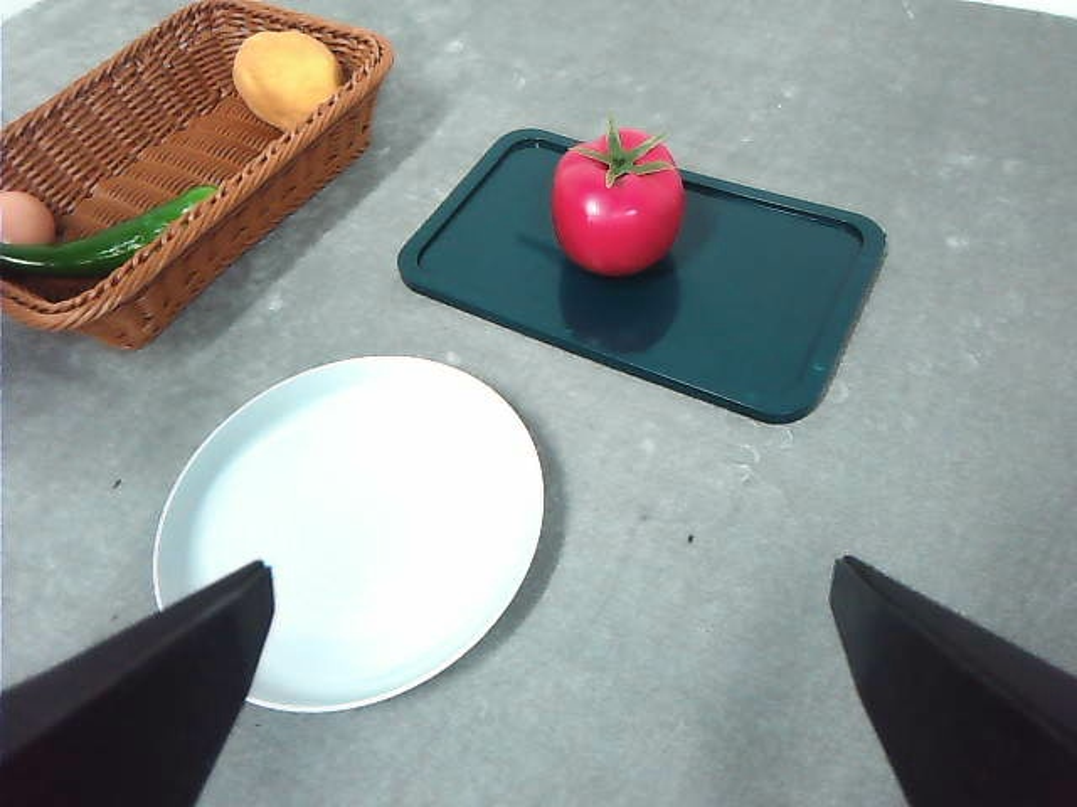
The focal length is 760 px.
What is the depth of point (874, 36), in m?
0.590
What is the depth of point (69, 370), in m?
0.454
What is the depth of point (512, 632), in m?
0.342
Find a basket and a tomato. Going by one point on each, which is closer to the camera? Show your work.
Basket: at (155, 125), depth ≈ 56.0 cm
Tomato: at (618, 192), depth ≈ 40.7 cm
Depths: 40.7 < 56.0
Answer: tomato
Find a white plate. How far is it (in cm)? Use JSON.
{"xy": [379, 478], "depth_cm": 38.7}
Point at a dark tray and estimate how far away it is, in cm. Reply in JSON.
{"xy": [737, 323], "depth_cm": 43.0}
